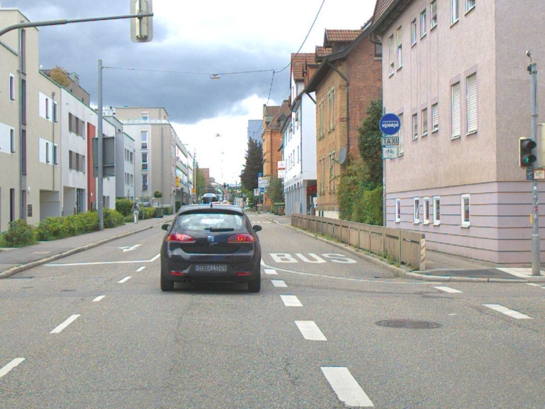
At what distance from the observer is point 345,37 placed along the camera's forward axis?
151 ft

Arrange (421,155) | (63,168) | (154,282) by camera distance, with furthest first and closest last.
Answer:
(63,168) > (421,155) > (154,282)

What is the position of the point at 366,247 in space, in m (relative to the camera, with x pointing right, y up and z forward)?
(2.88, -1.27, 25.30)

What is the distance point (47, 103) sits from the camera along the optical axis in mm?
54817

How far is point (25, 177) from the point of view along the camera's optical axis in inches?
1906

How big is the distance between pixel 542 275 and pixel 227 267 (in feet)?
24.2

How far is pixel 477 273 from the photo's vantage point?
17412 millimetres

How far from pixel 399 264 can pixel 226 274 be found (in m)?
7.58

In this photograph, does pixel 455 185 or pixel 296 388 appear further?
pixel 455 185

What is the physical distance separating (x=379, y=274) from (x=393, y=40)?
13.1 metres

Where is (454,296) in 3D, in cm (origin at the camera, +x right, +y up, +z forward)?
(305, -147, 1391)

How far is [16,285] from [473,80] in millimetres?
11718

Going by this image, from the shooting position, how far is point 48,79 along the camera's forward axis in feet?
179

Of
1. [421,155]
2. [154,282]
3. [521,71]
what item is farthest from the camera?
[421,155]

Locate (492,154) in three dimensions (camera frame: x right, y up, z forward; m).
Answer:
(4.99, 1.07, 18.80)

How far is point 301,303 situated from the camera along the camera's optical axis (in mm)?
12573

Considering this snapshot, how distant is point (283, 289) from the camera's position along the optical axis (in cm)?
1474

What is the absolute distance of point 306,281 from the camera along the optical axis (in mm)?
16605

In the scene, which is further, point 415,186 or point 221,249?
point 415,186

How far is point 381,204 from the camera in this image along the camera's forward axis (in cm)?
3162

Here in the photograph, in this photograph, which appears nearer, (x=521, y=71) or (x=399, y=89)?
(x=521, y=71)

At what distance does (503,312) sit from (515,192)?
720 cm

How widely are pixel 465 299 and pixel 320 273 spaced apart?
18.0 feet
